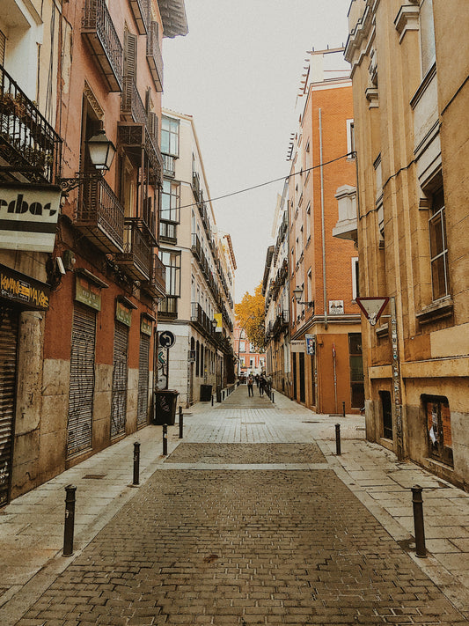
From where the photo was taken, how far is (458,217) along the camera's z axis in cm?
763

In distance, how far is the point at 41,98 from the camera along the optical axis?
8133mm

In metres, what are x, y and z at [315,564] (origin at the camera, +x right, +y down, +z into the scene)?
(0.78, 2.41, 4.65)

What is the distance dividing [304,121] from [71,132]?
20217 mm

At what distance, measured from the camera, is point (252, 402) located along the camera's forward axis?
30.8 m

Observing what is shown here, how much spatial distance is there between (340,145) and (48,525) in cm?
2199

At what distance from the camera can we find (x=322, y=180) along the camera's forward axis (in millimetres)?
23016

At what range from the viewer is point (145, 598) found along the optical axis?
3.98 m

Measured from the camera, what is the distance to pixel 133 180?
50.2 ft

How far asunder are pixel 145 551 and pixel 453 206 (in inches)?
264

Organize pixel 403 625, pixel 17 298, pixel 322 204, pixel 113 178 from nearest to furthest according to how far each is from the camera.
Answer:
pixel 403 625 < pixel 17 298 < pixel 113 178 < pixel 322 204

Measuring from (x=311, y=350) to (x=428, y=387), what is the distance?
13.4m

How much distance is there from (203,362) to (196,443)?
21118 millimetres

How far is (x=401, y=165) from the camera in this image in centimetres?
1045

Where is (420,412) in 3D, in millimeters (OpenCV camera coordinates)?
(3571, 1912, 9344)

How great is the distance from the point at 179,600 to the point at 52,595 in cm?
107

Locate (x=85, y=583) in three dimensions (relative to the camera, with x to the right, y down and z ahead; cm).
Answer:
(-131, 238, 427)

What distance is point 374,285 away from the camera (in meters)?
13.0

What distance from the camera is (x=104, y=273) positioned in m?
11.5

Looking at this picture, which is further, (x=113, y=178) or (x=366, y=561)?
(x=113, y=178)

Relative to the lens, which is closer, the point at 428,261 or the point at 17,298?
the point at 17,298

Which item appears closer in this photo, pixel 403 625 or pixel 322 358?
pixel 403 625

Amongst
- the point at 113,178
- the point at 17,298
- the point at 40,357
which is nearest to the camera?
the point at 17,298
